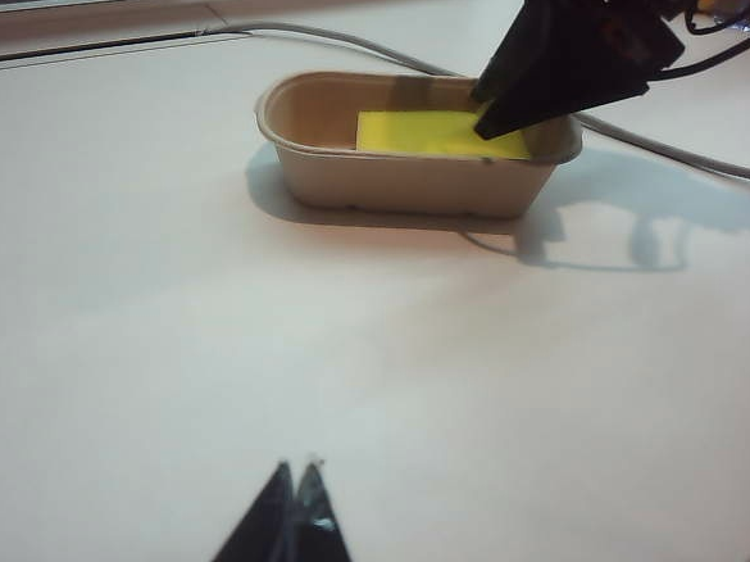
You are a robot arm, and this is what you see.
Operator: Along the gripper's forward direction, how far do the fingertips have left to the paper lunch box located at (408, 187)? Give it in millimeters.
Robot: 235
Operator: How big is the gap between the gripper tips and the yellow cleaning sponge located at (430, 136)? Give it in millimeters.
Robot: 283
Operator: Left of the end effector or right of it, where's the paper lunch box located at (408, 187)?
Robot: right
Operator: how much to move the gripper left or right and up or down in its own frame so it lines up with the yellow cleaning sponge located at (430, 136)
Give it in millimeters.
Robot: right by 51 / down by 28
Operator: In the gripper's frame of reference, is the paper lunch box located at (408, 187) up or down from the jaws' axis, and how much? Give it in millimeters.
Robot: down by 44
